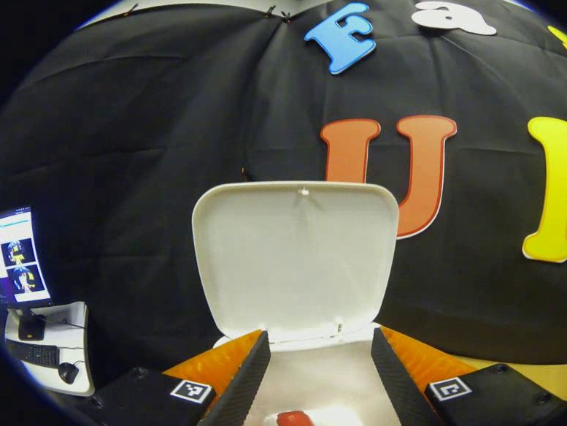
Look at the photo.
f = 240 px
* **depth of the surface at x=243, y=180:** 69 centimeters
* **viewer distance to the surface at x=379, y=216:** 19 centimeters
* **the surface at x=263, y=73 distance to camera:** 63 centimeters
* **z offset the surface at x=253, y=187 from the surface at x=400, y=348:** 8 centimeters
* **the surface at x=253, y=187–the surface at x=243, y=180 distance:** 53 centimeters
* **the surface at x=169, y=245 z distance from camera:** 65 centimeters
* **real distance the surface at x=169, y=245 to the surface at x=263, y=73:** 67 centimeters
* **estimated 3D distance, the surface at x=400, y=348 to the surface at x=379, y=216:** 13 centimeters
